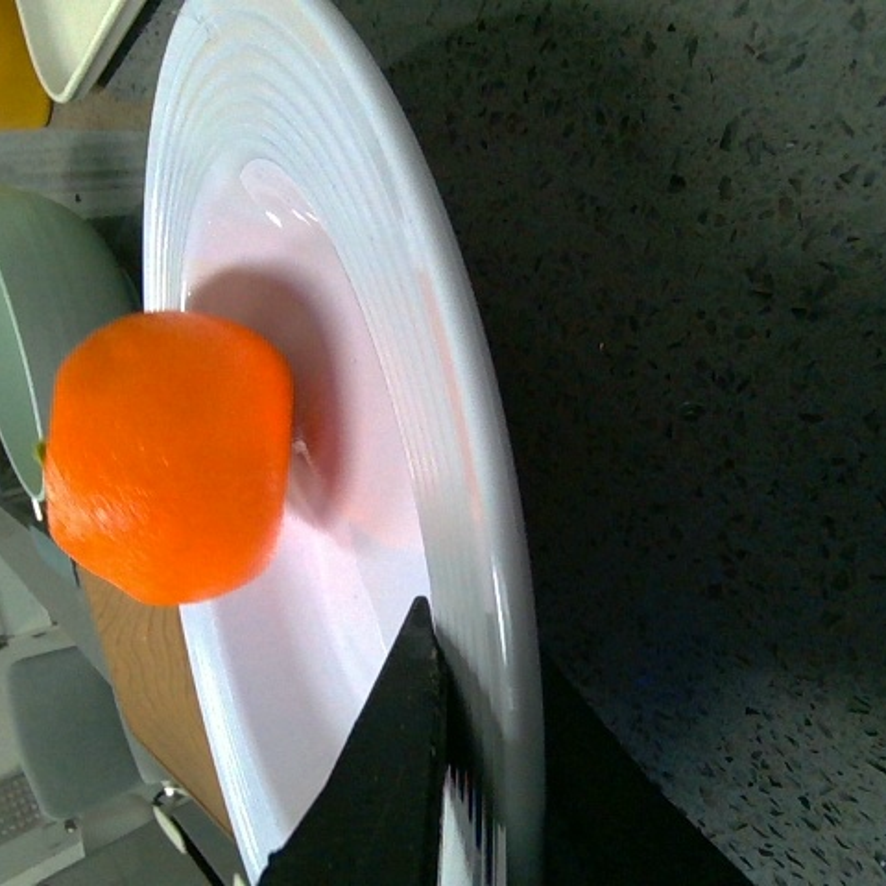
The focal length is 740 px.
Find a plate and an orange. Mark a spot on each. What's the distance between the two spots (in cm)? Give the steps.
Plate: at (296, 220), depth ≈ 15.6 cm
Orange: at (172, 401), depth ≈ 15.0 cm
Difference across the image ≈ 4.6 cm
Depth difference = 15.6 - 15.0 = 0.6 cm
Straight-line distance = √(difference across the image² + depth difference²) = √(4.6² + 0.6²) = 4.6 cm
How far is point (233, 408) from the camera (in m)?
0.154
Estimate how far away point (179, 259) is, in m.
0.202
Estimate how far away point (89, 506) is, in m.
0.150
